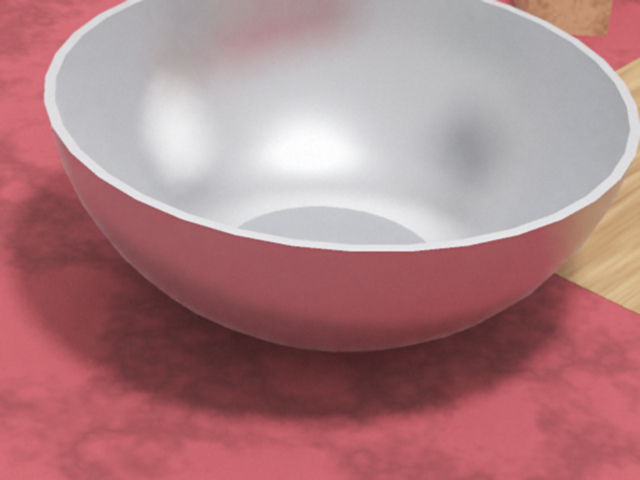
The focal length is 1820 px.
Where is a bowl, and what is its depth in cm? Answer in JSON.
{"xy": [340, 158], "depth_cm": 61.5}
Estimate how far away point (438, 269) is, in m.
0.476
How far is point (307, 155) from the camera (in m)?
0.614
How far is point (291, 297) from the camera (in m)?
0.482
